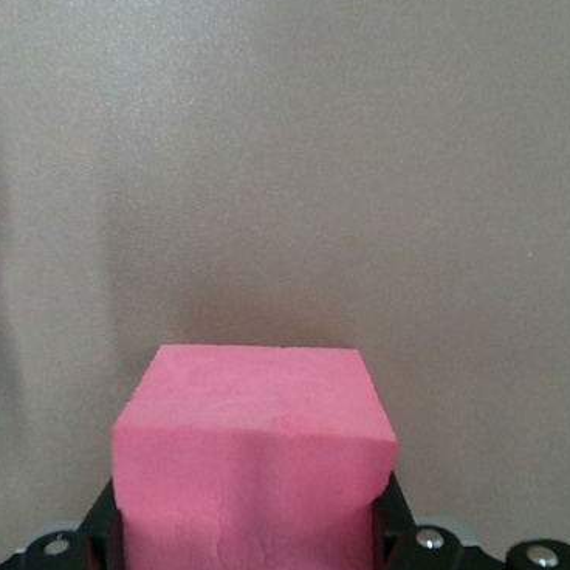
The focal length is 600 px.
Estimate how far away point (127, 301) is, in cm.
17.9
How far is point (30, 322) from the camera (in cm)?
17.8
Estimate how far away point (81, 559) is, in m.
0.11
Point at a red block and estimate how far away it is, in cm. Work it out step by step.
Pixel: (254, 454)
Edge pixels: (115, 489), (383, 489)
Apparent size = 383 - 115 = 268 px
Actual size ~ 5.4 cm
Depth = focal length * actual size / apparent size = 600 * 5.4 / 268 = 12.1 cm
